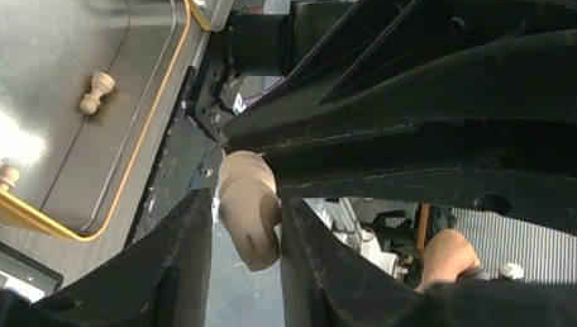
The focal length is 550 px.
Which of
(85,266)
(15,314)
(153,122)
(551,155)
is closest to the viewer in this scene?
(15,314)

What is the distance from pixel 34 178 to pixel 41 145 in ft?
0.068

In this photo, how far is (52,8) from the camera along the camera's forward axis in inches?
12.80

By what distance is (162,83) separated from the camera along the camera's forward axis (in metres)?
0.359

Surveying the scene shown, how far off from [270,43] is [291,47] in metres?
0.022

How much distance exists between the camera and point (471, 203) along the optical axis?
16.0 cm

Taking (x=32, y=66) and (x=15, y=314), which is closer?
(x=15, y=314)

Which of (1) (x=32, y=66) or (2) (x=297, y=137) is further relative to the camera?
(1) (x=32, y=66)

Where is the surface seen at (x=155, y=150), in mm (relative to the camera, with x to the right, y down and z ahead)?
(-115, -12, 462)

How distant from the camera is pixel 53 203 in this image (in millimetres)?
333

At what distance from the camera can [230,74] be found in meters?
0.553

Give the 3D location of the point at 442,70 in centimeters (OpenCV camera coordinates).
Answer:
(3.8, -2.3, 13.7)

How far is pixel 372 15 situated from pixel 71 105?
0.240 meters

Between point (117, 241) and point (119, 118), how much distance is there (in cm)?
11.5

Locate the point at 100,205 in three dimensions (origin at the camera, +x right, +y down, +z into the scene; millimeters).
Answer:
(-112, 25, 321)

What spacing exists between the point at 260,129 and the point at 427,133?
5.0 centimetres

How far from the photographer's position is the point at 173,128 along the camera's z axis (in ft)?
1.585

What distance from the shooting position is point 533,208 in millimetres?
150

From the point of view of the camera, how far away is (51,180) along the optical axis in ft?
1.120

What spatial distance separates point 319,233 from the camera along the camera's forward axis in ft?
0.350

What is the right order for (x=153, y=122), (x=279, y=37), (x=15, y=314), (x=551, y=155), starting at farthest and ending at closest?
1. (x=279, y=37)
2. (x=153, y=122)
3. (x=551, y=155)
4. (x=15, y=314)

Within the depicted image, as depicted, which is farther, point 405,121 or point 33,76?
point 33,76

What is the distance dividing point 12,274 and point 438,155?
257 mm
